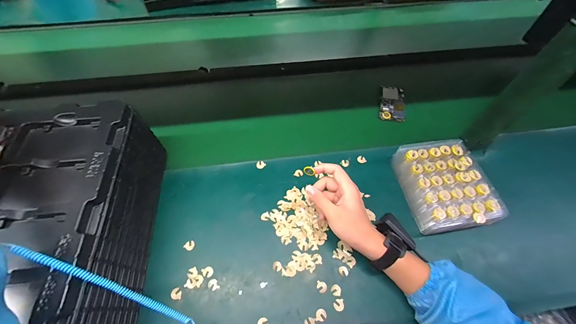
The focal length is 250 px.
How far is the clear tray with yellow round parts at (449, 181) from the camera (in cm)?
50.7
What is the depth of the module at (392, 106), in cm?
68.0
